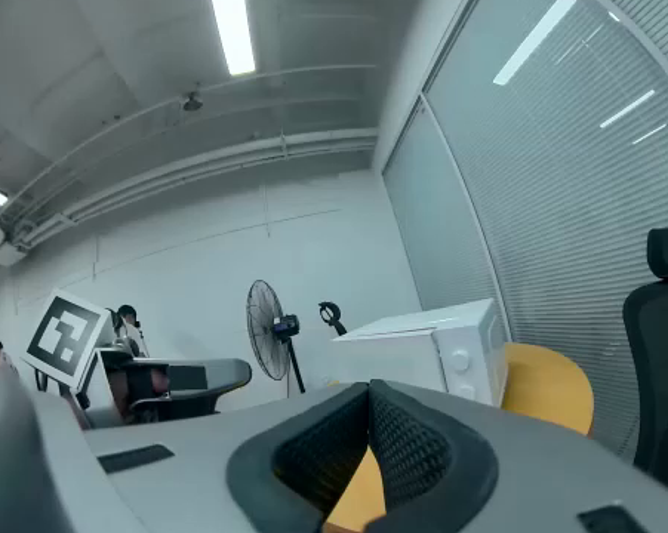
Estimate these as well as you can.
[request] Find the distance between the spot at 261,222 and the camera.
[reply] 234.5 centimetres
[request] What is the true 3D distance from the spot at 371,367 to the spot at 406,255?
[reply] 171.0 centimetres
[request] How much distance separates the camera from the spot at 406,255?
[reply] 211.2 centimetres
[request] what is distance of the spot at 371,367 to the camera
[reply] 56.2 centimetres
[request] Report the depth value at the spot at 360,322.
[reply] 210.7 centimetres
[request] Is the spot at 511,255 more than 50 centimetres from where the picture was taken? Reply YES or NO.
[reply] YES
